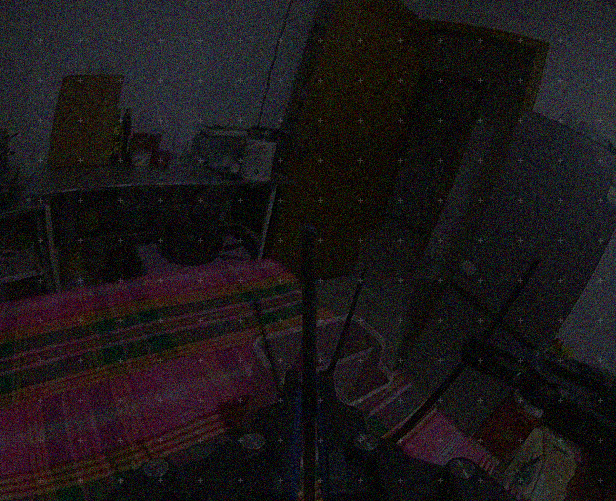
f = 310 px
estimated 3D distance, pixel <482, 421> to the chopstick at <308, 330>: 144.6 centimetres
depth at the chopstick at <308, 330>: 10.2 centimetres
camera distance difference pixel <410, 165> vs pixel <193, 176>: 246.3 centimetres
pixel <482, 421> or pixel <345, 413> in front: Pixel <345, 413>
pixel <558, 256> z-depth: 82.4 centimetres
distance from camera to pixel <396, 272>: 270.3 centimetres
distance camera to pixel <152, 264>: 129.8 centimetres
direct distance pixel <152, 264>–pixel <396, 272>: 205.4 centimetres
